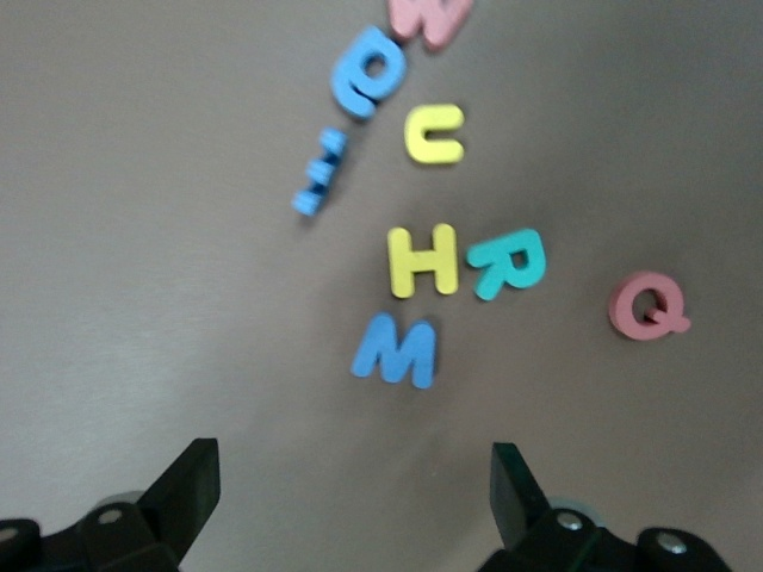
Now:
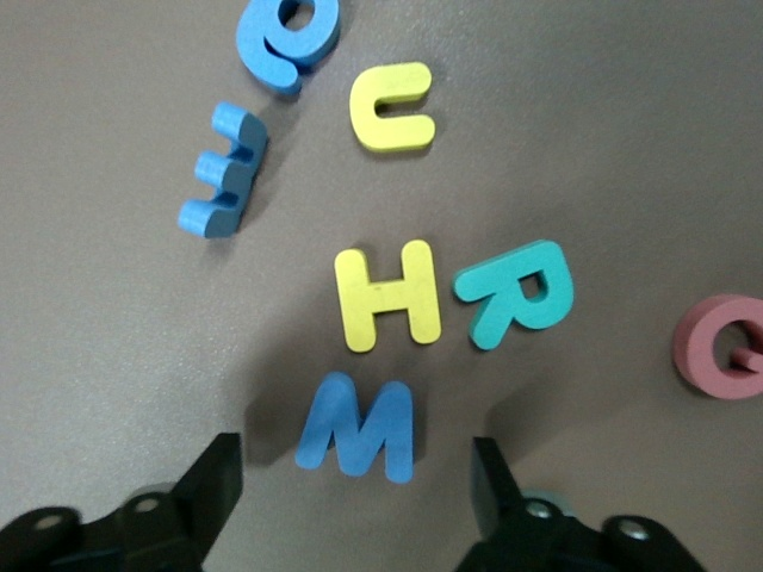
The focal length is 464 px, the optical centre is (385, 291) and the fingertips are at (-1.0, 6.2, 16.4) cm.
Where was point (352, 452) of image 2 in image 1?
[391, 366]
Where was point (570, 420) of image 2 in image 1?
[539, 351]
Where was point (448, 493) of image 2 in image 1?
[454, 398]
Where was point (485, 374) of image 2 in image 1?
[484, 317]
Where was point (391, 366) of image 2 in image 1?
[421, 307]
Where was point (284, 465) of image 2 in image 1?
[342, 374]
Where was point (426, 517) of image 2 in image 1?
[438, 413]
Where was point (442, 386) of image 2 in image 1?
[455, 324]
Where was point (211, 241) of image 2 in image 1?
[304, 216]
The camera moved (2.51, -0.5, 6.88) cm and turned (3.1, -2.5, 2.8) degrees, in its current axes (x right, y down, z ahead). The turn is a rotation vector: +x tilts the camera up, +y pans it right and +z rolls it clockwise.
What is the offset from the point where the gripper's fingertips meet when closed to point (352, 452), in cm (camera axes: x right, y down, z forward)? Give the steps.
Match in image 1: (391, 366)
Lens distortion: small
Corrected for the turn = (391, 366) rotated by (-3.1, 2.5, -2.8) degrees = (416, 391)
Shift in x = 416 - 352 = 64 px
Pixels from centre = 416 - 385 = 31 px
Depth = (focal length × move right - pixels from centre × move ahead) / shift = (464 × 2.51 - 31 × 6.88) / 64 = (1164.64 - 213.28) / 64 = 951.36 / 64 = 14.9 cm
Right of the camera = (x - centre x) × depth / focal length = (352 - 385) × 14.9 / 464 = -1.1 cm
Down from the camera = (y - centre y) × depth / focal length = (452 - 291) × 14.9 / 464 = 5.2 cm
From the fingertips = (right, down, depth) - fingertips = (-1.1, 5.2, 14.9) - (-1.0, 6.2, 16.4) = (-0.1, -1.0, -1.5) cm
Would closing now pinch that exact spot? maybe
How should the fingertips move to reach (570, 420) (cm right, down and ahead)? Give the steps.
Match in image 1: (539, 351)
Lens distortion: small
Corrected for the turn = (539, 351) rotated by (-3.1, 2.5, -2.8) degrees = (567, 370)
Shift in y = 370 - 420 = -50 px
Pixels from centre = 370 - 291 = 79 px
Depth = (focal length × move down - pixels from centre × move ahead) / shift = (464 × (-0.5) - 79 × 6.88) / (-50) = (-232 - 543.52) / (-50) = -775.52 / (-50) = 15.5 cm
Right of the camera = (x - centre x) × depth / focal length = (570 - 385) × 15.5 / 464 = 6.2 cm
Down from the camera = (y - centre y) × depth / focal length = (420 - 291) × 15.5 / 464 = 4.3 cm
From the fingertips = (right, down, depth) - fingertips = (6.2, 4.3, 15.5) - (-1.0, 6.2, 16.4) = (7.2, -1.9, -0.9) cm
Would closing now pinch that exact spot? no
